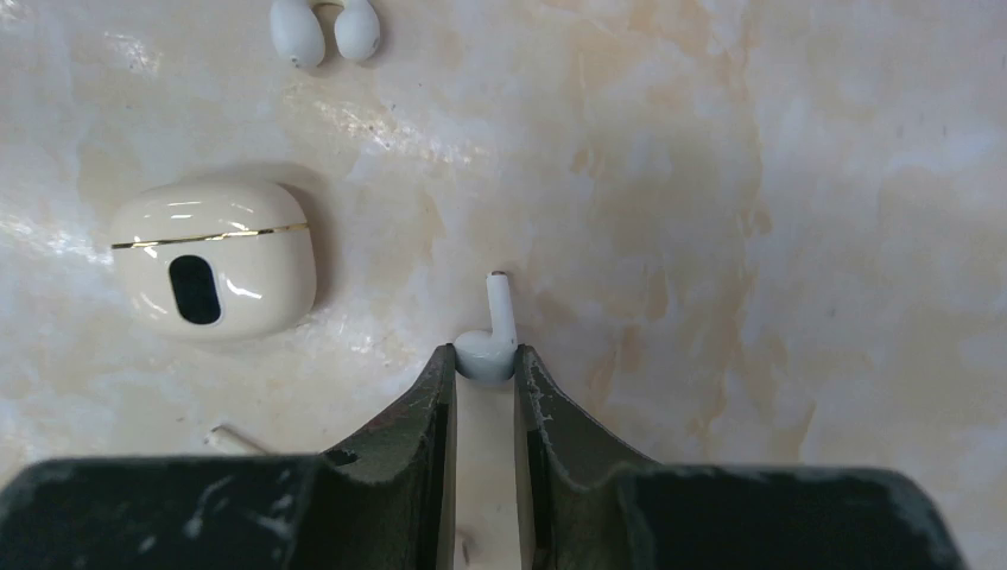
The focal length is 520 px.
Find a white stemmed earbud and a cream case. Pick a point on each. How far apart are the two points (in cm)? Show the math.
White stemmed earbud: pixel (298, 40), depth: about 13.3 cm
Cream case: pixel (211, 238), depth: about 13.2 cm
Gap in the image plane: about 5.6 cm
Depth gap = 13.3 - 13.2 = 0.1 cm
Total distance = sqrt(gap in the image plane^2 + depth gap^2) = sqrt(5.6^2 + 0.1^2) = 5.6 cm
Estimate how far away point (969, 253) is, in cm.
14.1
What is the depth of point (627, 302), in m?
0.150
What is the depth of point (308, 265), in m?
0.143
